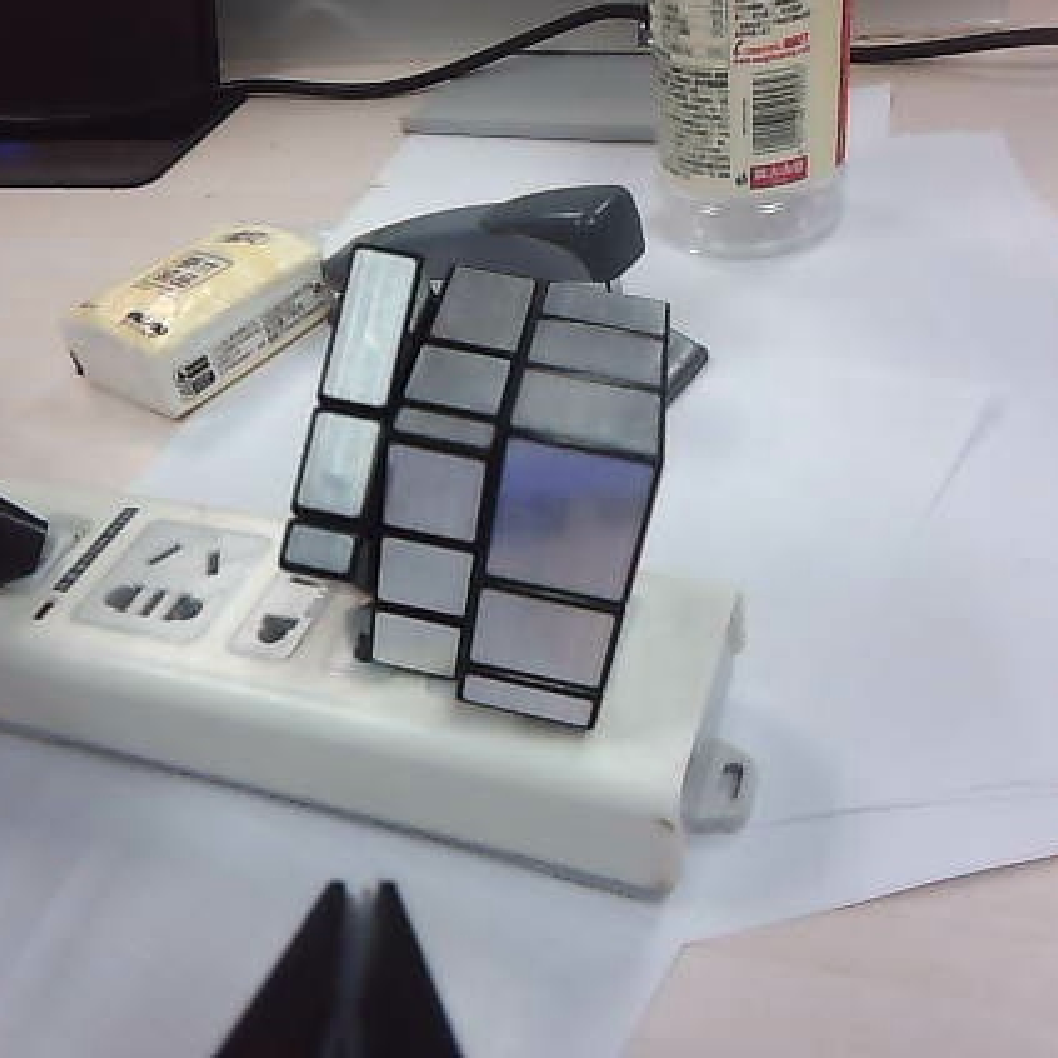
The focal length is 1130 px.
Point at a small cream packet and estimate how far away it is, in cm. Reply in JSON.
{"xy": [196, 308], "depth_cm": 37.2}
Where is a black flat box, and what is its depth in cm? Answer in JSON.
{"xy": [53, 21], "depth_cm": 62.3}
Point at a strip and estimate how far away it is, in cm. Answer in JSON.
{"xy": [278, 696], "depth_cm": 22.4}
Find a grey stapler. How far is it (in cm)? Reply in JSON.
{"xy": [513, 233], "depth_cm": 33.4}
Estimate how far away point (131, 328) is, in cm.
36.7
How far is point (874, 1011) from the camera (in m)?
0.19
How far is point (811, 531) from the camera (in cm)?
28.5
